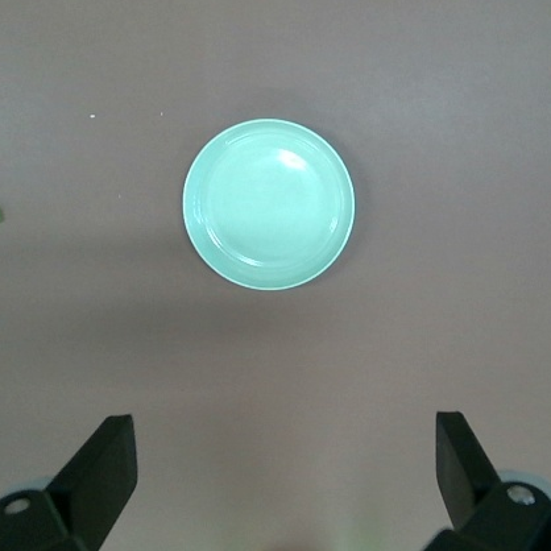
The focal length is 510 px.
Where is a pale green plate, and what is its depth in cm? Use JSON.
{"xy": [268, 202], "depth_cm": 61.1}
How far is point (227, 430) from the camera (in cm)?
65.6
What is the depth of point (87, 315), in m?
0.633
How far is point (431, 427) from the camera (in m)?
0.655
